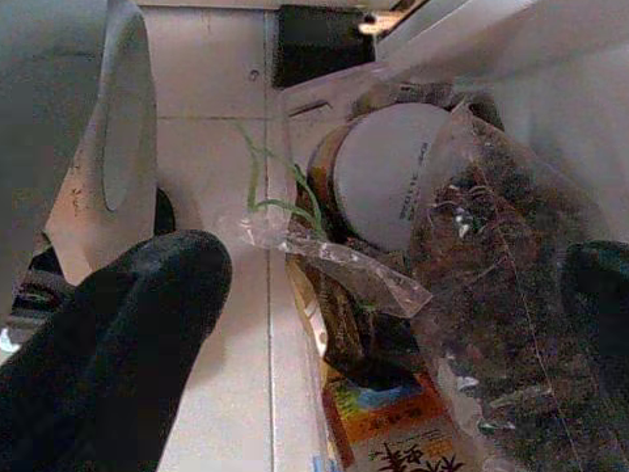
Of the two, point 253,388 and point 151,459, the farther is point 253,388.
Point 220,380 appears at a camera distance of 20.4in.
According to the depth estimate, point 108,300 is 2.8in from the camera.
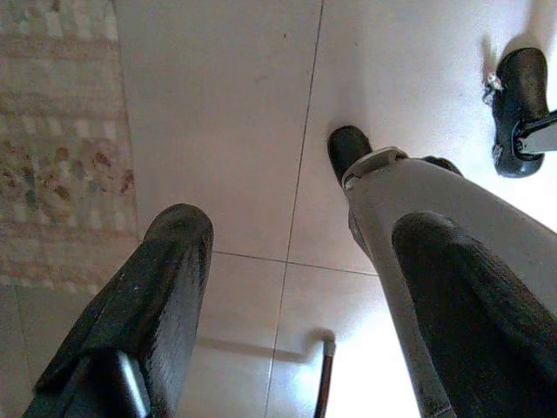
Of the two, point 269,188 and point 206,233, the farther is point 269,188.
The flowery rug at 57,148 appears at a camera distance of 24.8in.
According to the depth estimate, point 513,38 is 20.3in from the camera.
